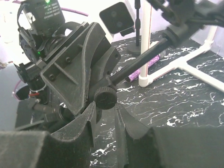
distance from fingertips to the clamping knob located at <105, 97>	0.7 centimeters
